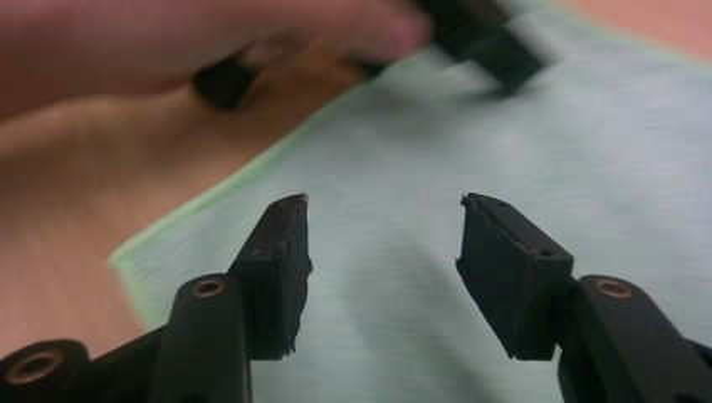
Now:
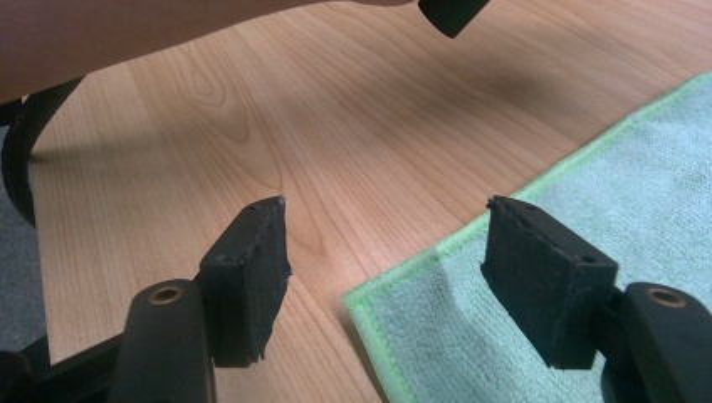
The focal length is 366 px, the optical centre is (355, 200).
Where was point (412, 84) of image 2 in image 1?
hidden
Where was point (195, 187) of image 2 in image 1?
[16, 199]
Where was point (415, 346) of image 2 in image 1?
hidden
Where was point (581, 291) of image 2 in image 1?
on the gripper
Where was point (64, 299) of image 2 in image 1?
out of view
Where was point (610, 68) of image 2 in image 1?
hidden
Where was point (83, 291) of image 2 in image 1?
out of view
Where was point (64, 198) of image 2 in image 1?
out of view
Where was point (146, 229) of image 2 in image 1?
out of view
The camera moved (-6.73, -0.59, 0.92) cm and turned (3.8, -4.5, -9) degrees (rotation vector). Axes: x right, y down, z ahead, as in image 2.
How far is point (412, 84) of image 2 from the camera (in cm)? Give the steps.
Match in image 1: hidden, so can't triangulate
Depth by eye ≈ 21.0 cm
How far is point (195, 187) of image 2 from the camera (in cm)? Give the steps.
Match in image 1: (16, 199)
Lens distortion: small
Without the rotation = (16, 199) rotated by (-3.8, 4.5, 9) degrees = (69, 175)
Shift in x = 69 - 195 = -126 px
Pixels from centre = 69 - 355 = -286 px
Depth = (focal length × move right - pixels from centre × move ahead) / shift = (366 × (-6.73) - (-286) × 0.92) / (-126) = (-2463.18 - (-263.12)) / (-126) = -2200.06 / (-126) = 17.5 cm
